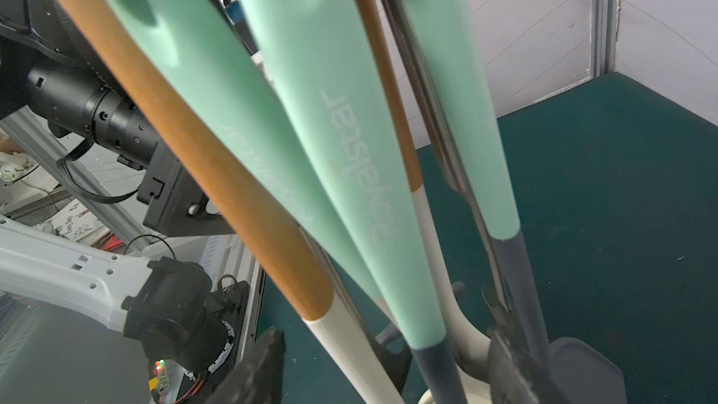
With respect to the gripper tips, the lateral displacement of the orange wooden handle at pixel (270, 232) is 1.4 inches to the left.
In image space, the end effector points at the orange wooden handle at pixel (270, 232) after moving up.
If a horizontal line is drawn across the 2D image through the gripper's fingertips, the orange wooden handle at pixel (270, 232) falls above it.
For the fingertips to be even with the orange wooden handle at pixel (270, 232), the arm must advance 0.8 inches.
